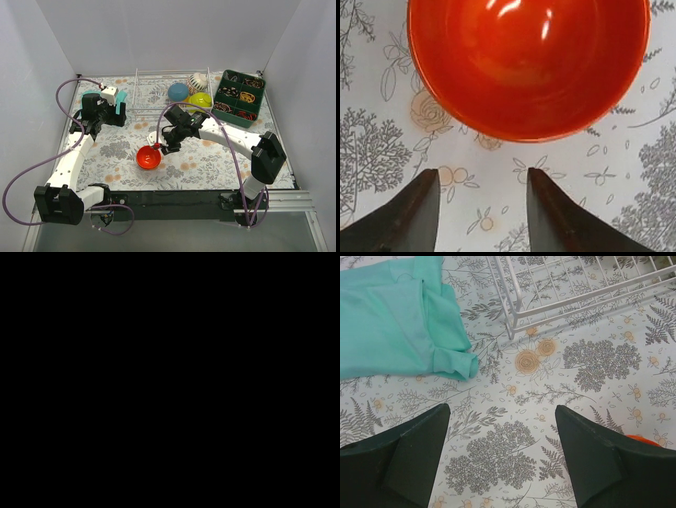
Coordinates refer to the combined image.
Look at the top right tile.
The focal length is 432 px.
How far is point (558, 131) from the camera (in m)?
0.205
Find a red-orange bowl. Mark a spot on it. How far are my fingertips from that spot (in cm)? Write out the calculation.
Where the fingertips would meet: pixel (481, 177), depth ≈ 14.9 cm
Red-orange bowl: pixel (529, 20), depth ≈ 23.5 cm
Forward = object depth - fingertip depth = 23.5 - 14.9 = 8.6 cm
Right of the fingertips ≈ 2.5 cm
Down from the fingertips ≈ -7.5 cm
Straight-line distance = sqrt(forward^2 + right^2 + down^2) = sqrt(8.6^2 + 2.5^2 + (-7.5)^2) = 11.7 cm
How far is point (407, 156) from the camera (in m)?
0.265
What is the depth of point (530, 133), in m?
0.206
